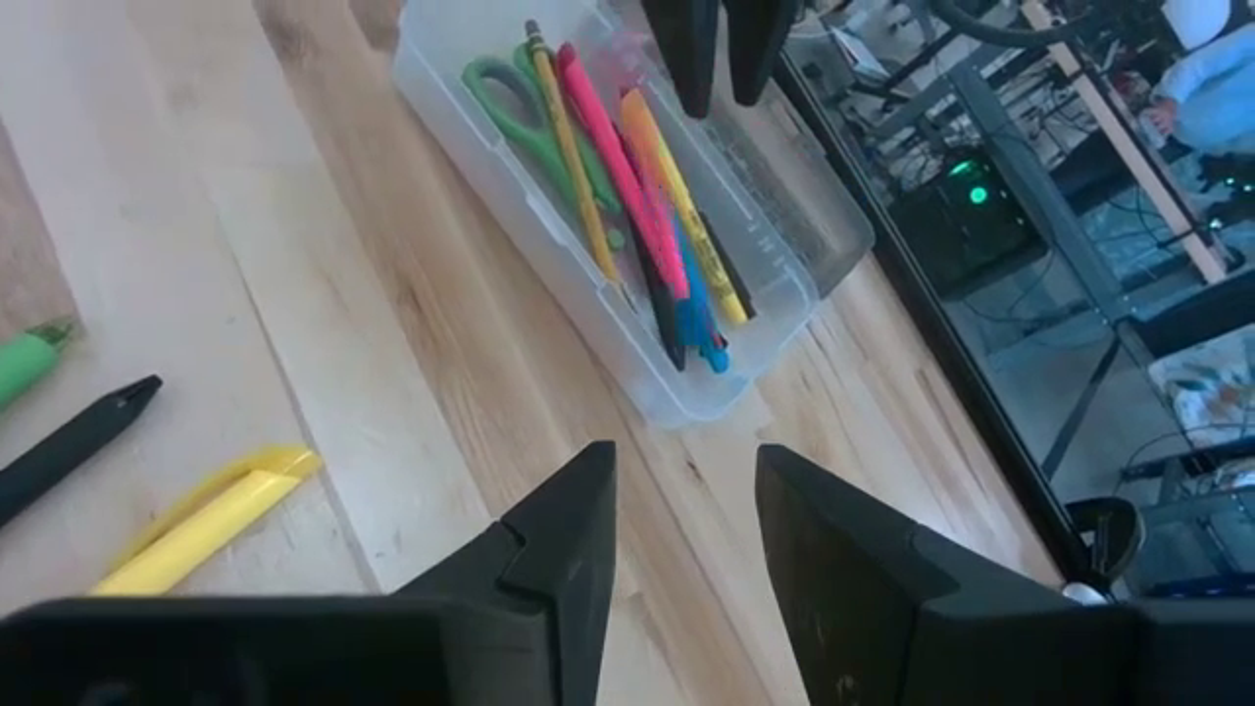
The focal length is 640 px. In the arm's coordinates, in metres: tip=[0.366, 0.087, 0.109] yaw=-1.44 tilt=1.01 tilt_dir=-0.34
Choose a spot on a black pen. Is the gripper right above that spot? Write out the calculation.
Black pen: at (77, 450)
Where the gripper would land: (422, 575)
Offset right in the image ≈ -0.094 m
Offset up in the image ≈ 0.018 m
Image right, in the arm's axes = (cos(yaw), sin(yaw)) = (cos(-1.44), sin(-1.44)) = (0.130, -0.991)
Image up, in the arm's axes = (-sin(yaw), cos(yaw)) = (0.991, 0.130)
Move = offset right × image right + offset up × image up = -0.094 × (0.130, -0.991) + 0.018 × (0.991, 0.130) = (0.006, 0.095) m
Goal = tip + move = (0.366, 0.087) + (0.006, 0.095) = (0.372, 0.182) m
Length of the move = √(0.006² + 0.095²) = 0.095 m
Lined up (within 0.02 m)? 0.095 ≥ 0.02, so no
